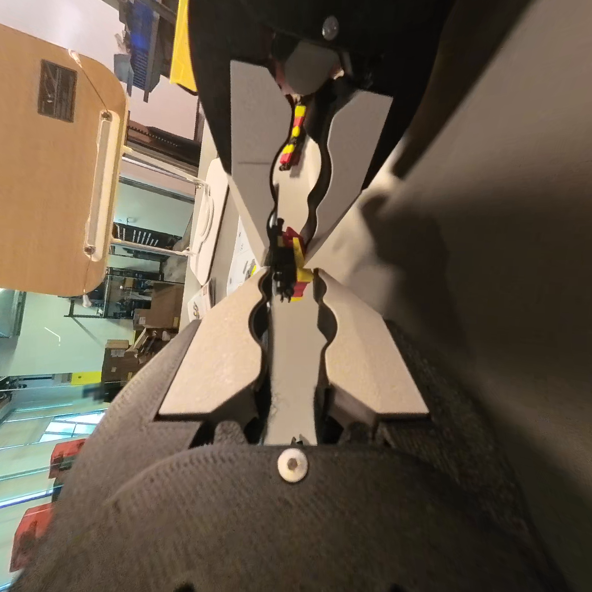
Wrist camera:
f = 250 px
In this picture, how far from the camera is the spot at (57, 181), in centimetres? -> It's about 35.6 centimetres away.
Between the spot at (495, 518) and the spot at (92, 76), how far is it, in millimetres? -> Roughly 569 millimetres.
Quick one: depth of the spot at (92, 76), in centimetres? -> Roughly 35.1 centimetres.
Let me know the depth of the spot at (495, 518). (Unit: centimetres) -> Close to 4.6 centimetres.
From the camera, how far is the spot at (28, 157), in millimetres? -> About 344 millimetres from the camera.
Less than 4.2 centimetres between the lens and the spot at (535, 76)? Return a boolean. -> false
